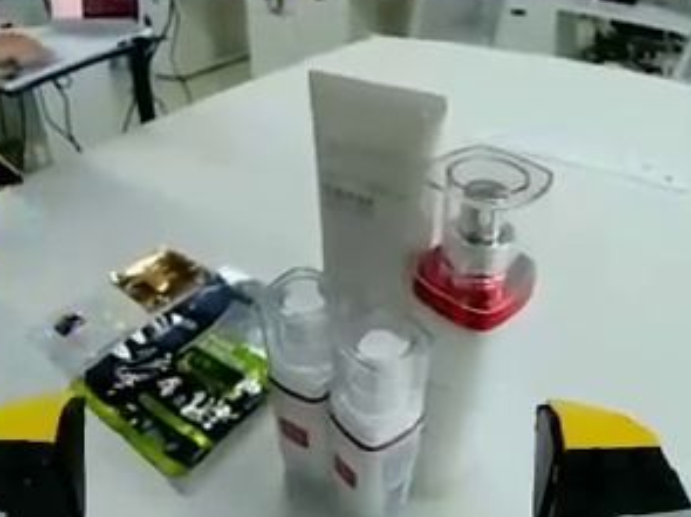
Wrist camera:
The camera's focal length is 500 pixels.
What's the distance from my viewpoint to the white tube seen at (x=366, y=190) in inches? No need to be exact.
7 in
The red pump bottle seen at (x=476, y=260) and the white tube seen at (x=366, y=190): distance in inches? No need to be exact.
2 in
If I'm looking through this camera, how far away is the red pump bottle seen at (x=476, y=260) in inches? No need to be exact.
6 in
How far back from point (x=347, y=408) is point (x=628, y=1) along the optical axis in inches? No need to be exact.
89 in
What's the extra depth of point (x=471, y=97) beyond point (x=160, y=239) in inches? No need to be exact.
13 in
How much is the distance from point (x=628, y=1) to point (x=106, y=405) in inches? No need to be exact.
131 in
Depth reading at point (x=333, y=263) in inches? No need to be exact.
8 in
